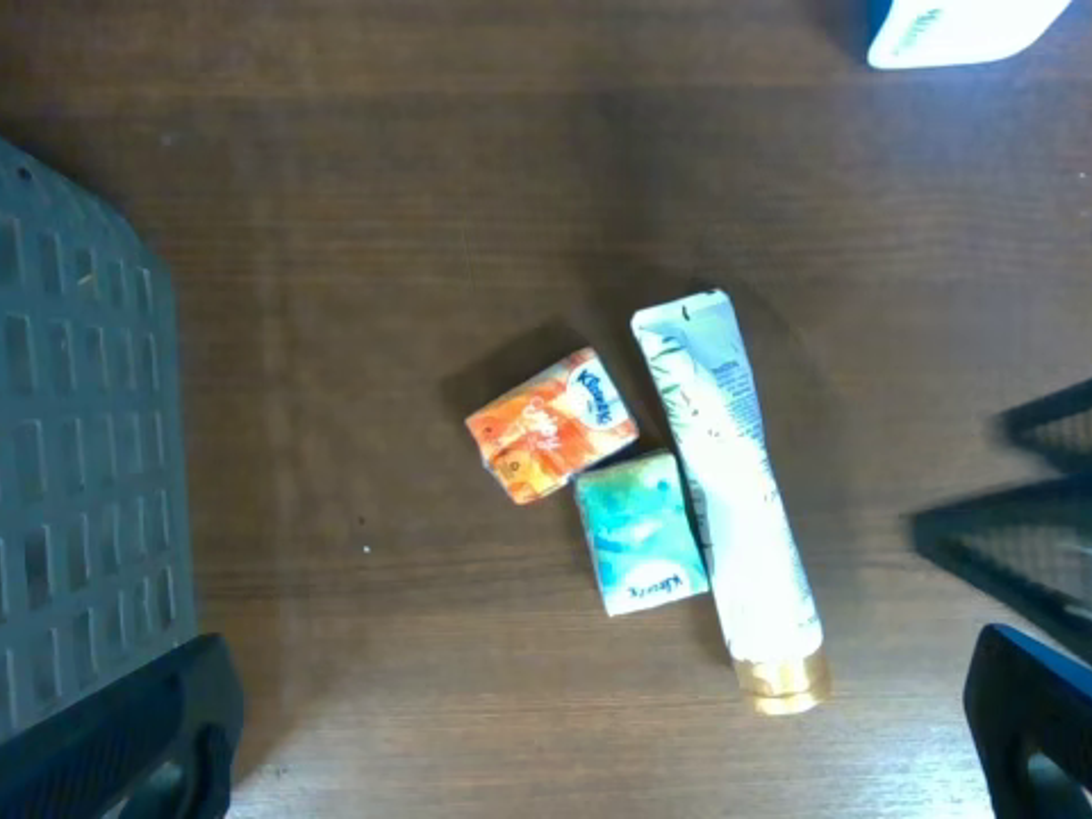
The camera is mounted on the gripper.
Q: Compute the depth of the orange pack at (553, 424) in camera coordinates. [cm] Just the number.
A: 37.3
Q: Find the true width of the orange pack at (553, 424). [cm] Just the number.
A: 5.2
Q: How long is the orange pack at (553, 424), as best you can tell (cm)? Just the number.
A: 7.6
